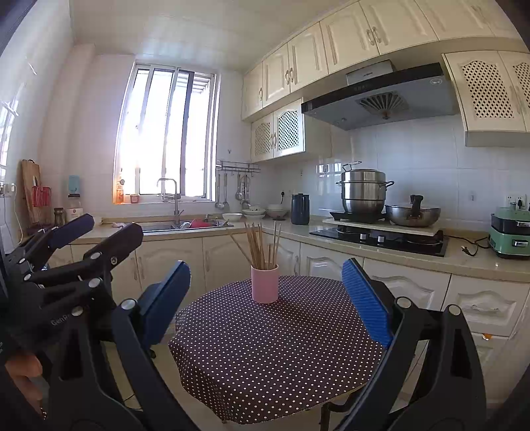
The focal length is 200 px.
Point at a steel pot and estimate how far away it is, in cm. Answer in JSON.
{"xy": [413, 216], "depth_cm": 72.7}
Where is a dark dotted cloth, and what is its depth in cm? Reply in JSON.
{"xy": [256, 362], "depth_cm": 31.0}
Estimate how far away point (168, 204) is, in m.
1.581
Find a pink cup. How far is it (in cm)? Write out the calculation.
Pixel: (264, 280)
Endpoints: (251, 285), (278, 284)
Span in pixels = sqrt((278 - 251)^2 + (285 - 284)^2) = 27 px
Actual span ≈ 7.7 cm
Depth = focal length * actual span / span in pixels = 200 * 7.7 / 27 = 57.0 cm
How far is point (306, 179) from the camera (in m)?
1.880
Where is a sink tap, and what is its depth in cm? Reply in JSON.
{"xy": [177, 195], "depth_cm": 150.9}
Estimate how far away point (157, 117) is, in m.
1.579
